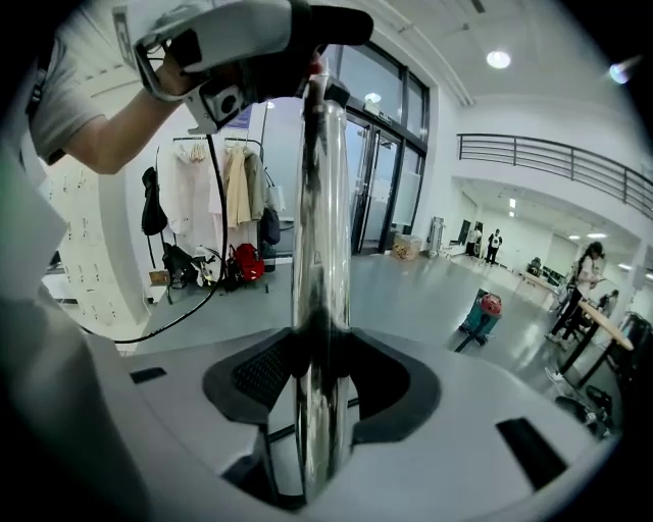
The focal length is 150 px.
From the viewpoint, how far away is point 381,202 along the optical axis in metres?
2.931

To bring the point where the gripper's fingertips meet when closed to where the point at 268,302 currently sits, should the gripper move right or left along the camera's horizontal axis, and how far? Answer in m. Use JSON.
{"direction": "left", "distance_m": 0.535}

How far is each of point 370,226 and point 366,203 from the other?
0.531m

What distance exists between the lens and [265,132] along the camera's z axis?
1645 mm

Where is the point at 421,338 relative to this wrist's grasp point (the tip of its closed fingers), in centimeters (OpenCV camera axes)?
(94.2, 73.9, 108.0)

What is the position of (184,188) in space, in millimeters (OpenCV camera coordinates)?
(-1319, -636, 1122)

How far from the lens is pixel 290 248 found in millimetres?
2469

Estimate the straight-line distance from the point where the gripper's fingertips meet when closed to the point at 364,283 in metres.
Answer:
2.109

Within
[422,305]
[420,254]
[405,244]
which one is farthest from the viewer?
[420,254]

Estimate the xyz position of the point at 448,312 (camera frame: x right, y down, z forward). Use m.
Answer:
(1.606, 0.739, 1.565)

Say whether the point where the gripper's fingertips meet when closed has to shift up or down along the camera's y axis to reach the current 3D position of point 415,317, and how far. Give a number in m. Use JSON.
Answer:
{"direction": "down", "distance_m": 0.642}

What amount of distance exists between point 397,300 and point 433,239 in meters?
2.980

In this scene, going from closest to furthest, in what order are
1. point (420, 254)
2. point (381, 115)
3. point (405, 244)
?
point (381, 115) < point (405, 244) < point (420, 254)

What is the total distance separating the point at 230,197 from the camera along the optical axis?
1123 mm

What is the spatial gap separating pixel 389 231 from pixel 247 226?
2896 mm

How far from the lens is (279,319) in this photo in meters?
1.305

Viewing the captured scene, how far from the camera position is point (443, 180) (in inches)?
126.99

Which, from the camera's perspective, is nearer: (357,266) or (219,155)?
(219,155)

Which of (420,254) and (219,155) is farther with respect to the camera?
(420,254)

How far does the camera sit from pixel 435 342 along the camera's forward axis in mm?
1140

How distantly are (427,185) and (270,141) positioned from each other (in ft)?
11.574

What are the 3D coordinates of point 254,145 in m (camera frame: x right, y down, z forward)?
(-0.675, -1.101, 1.297)

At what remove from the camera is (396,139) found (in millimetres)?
2492

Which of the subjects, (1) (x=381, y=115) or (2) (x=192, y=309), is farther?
(1) (x=381, y=115)

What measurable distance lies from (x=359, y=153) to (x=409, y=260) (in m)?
2.520

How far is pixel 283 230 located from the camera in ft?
7.569

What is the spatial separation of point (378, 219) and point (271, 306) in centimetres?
262.5
